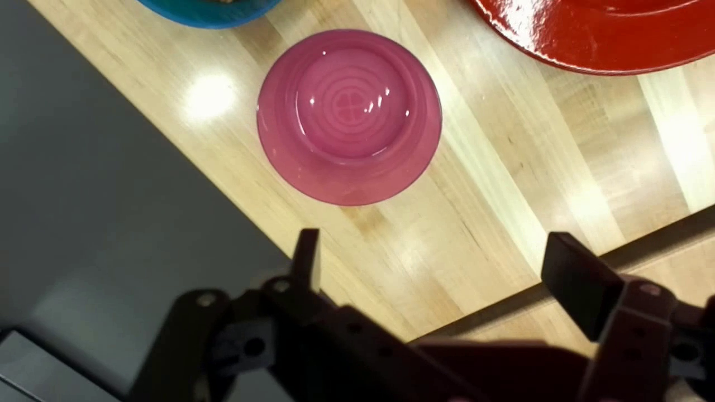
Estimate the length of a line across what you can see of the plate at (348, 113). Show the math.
Real size ~ 12.6 cm
Opposite edges: (349, 30), (349, 205)
Apparent size = 205 - 30 = 175 px
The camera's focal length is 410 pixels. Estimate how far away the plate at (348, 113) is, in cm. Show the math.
Depth = focal length * real size / apparent size = 410 * 12.6 / 175 = 29.5 cm
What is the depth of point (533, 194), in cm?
33.3
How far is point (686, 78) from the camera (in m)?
0.28
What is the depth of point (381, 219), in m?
0.35
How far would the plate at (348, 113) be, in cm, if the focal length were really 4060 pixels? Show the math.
Depth = focal length * real size / apparent size = 4060 * 12.6 / 175 = 292.3 cm
